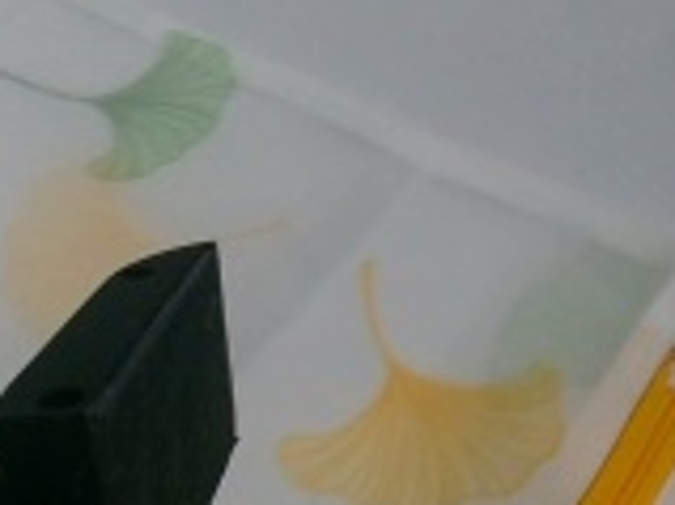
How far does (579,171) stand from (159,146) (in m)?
0.10

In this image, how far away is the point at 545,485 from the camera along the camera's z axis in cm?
16.2

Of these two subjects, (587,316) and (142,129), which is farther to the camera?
(142,129)

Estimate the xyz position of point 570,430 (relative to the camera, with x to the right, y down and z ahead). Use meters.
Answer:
(0.045, 0.034, 0.170)

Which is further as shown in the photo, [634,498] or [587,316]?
[587,316]

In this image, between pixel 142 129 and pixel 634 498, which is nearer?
pixel 634 498

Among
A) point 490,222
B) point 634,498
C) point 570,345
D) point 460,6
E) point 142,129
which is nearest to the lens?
point 634,498

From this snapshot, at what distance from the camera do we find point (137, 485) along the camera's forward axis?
0.08 m

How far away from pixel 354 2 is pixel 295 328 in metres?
0.12

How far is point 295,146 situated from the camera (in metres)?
0.23

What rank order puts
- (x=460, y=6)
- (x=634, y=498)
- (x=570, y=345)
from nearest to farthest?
(x=634, y=498), (x=570, y=345), (x=460, y=6)

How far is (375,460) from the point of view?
0.17m

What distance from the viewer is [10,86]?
24.7 centimetres

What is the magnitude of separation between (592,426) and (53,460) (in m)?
0.12

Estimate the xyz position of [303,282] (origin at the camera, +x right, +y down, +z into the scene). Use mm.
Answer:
(-7, 7, 198)

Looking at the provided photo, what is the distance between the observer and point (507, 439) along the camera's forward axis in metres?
0.17

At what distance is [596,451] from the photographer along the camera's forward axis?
167 mm

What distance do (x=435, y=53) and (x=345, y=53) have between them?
0.078ft

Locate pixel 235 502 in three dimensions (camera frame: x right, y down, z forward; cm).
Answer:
(-1.8, 4.5, 16.4)

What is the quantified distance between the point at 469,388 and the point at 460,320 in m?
0.02

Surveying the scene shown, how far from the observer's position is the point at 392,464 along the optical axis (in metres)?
0.17

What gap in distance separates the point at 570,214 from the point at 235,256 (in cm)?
7.6

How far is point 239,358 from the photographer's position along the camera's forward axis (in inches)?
7.31
